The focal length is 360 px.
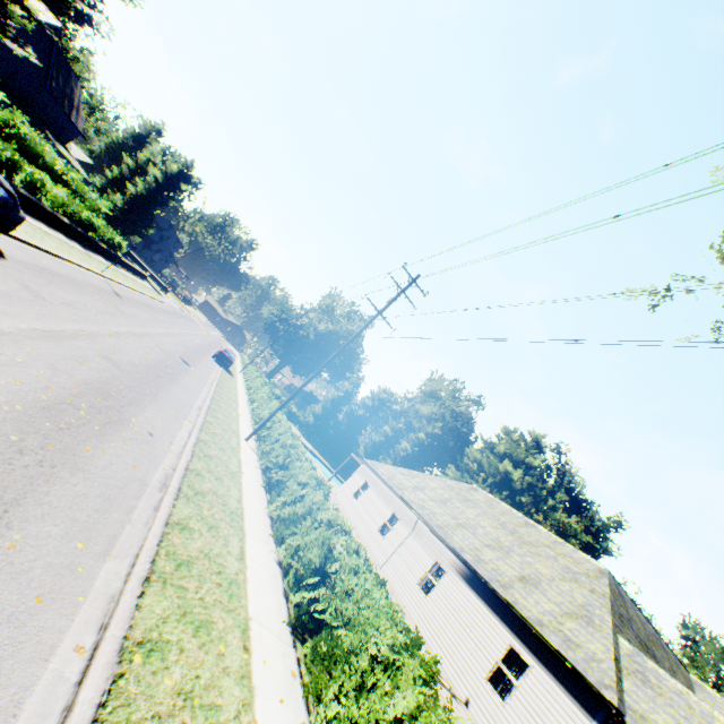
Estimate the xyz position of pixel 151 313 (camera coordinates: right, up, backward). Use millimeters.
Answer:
(-14607, 3329, -25062)

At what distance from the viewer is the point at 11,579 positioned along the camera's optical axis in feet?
11.5

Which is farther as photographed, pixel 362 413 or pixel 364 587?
pixel 362 413

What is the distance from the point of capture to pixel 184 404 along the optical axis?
44.9 feet

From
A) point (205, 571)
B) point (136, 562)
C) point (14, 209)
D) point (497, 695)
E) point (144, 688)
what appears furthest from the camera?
point (497, 695)

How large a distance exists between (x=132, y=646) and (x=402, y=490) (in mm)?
20804

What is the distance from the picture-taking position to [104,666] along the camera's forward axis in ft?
11.3

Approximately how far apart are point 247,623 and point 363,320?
65707 millimetres

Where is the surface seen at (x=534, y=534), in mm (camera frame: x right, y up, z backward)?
(9367, -9367, -19656)

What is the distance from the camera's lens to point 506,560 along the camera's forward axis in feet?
54.1

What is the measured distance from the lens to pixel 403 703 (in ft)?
14.6

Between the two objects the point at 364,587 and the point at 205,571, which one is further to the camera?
the point at 364,587

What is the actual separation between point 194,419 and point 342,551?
8.05 m

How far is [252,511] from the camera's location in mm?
10070

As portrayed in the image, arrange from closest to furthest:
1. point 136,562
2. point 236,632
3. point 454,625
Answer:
point 136,562, point 236,632, point 454,625

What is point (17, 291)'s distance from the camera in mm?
9203

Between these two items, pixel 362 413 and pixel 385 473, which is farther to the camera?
pixel 362 413

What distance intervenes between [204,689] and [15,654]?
6.64 feet

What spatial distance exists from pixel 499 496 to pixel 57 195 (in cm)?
5190

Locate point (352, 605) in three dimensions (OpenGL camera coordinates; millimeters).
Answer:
(-166, -4206, -6246)

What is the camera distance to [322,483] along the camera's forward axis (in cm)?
1196

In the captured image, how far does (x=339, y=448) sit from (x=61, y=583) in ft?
163

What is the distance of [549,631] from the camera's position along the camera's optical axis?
12234 millimetres
